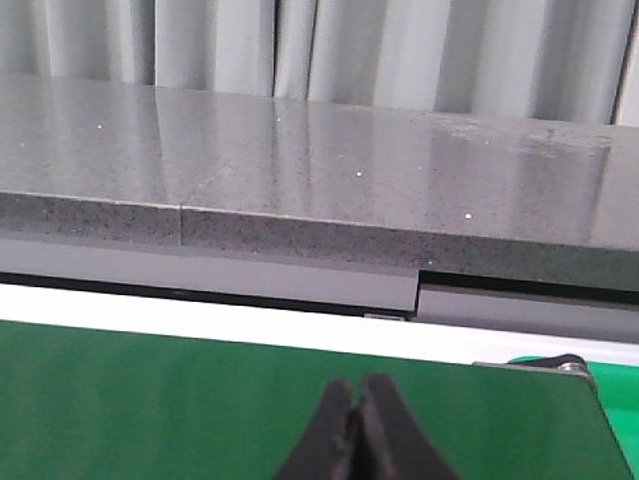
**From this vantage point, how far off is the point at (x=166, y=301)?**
Roughly 61.9 centimetres from the viewpoint.

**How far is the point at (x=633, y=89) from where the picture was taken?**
Roughly 109.6 centimetres from the viewpoint.

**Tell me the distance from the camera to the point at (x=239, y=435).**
The camera is 34.6 centimetres from the point at (x=239, y=435).

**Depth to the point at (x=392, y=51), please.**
The point at (x=392, y=51) sits about 113.8 centimetres away.

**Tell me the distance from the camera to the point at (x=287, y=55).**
Around 112.9 centimetres.

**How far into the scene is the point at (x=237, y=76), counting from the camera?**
The point at (x=237, y=76) sits about 115.0 centimetres away.

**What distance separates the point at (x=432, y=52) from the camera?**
Maybe 109.3 centimetres.

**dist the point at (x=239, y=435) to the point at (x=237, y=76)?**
Around 89.8 centimetres, point to point.

